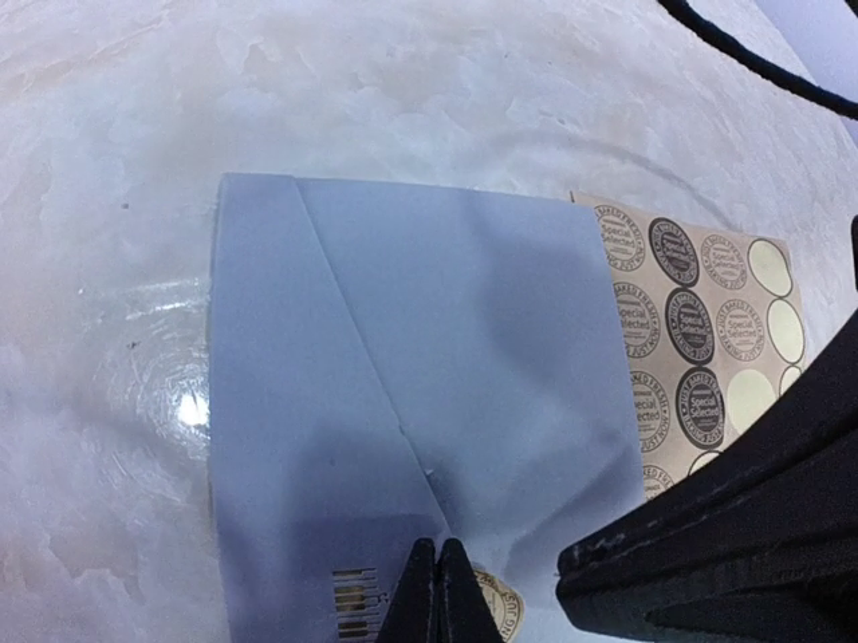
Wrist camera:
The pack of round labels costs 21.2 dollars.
Prompt: What's the distance between the gripper's fingertips and the tan sticker sheet at (684,322)?
Response: 11.0 centimetres

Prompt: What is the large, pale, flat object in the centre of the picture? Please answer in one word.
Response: Envelope

Prompt: If the end effector should aim straight at the small barcode at (355,596), what in-plane move is needed?
Response: 1.7 centimetres to the left and 0.7 centimetres down

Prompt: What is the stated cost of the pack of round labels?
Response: The stated cost of the pack of round labels is 21.2 dollars.

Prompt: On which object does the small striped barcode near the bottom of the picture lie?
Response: The small striped barcode is on the pale envelope.

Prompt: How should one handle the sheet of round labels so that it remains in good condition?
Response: The sheet should be held flat by its edges so that it does not crease and the labels do not peel off.

